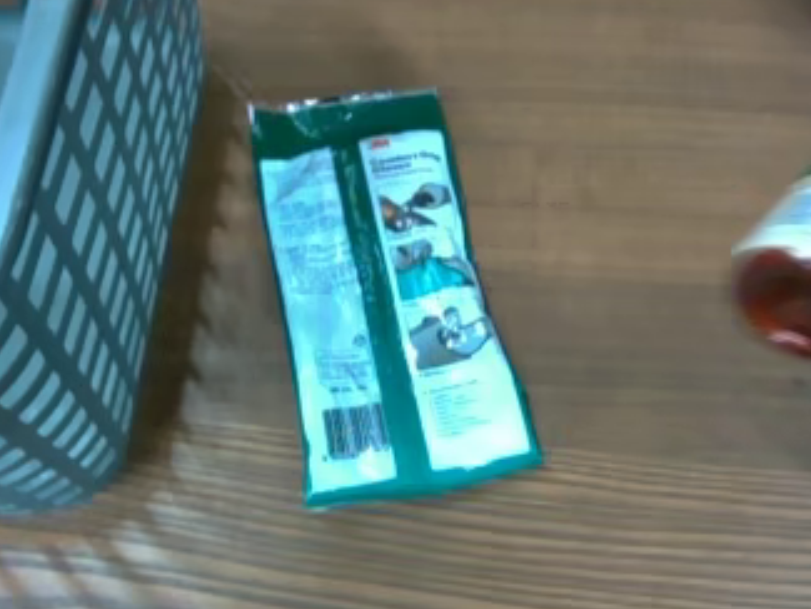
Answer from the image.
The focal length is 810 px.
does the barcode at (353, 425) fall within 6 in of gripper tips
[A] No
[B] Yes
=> A
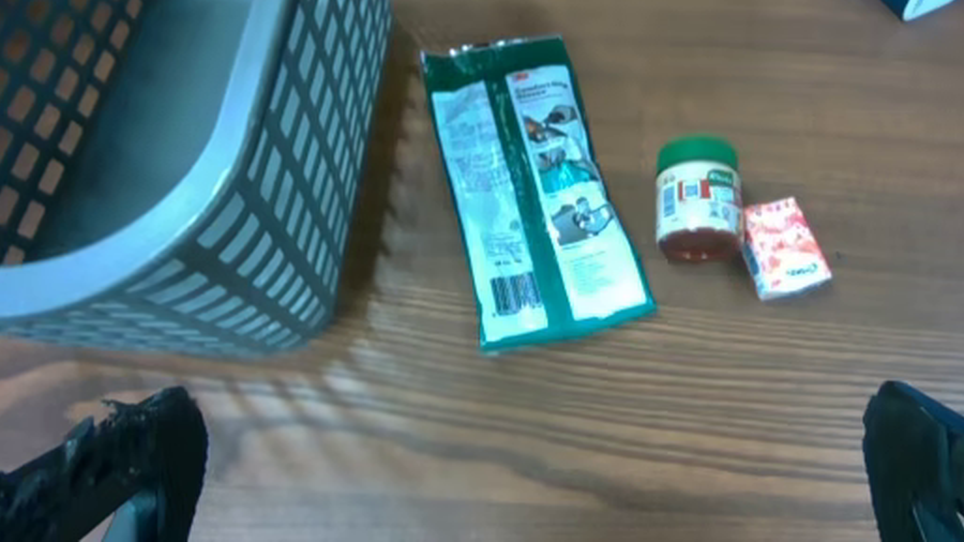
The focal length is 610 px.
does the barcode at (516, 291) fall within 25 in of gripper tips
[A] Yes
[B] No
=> A
